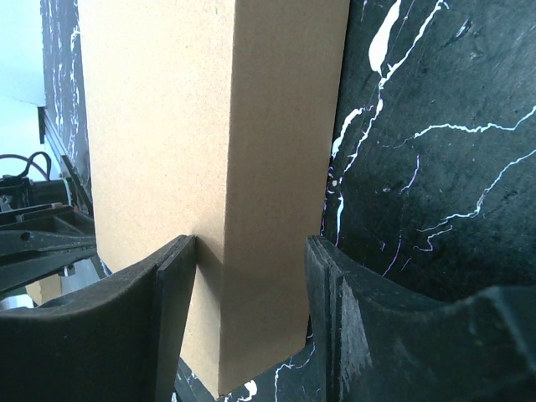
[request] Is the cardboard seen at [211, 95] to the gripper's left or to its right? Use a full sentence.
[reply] To line up with the cardboard seen at [211, 95], the gripper must shift left.
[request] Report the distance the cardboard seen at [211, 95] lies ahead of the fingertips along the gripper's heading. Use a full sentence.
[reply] Along where the gripper points, the separation between its tips and the cardboard seen at [211, 95] is 28 mm.
